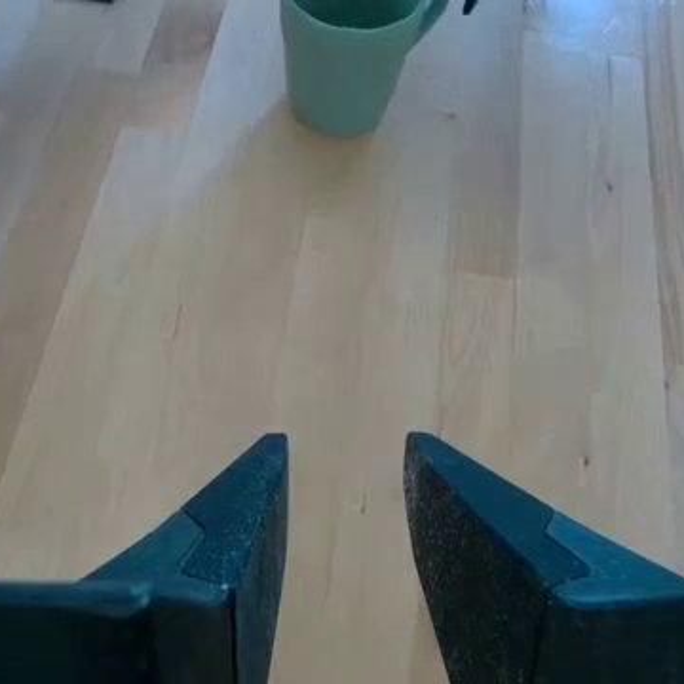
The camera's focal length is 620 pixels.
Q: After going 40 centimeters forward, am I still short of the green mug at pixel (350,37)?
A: No
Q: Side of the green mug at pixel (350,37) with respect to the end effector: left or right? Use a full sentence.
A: With the gripper as reference, the green mug at pixel (350,37) sits to the right.
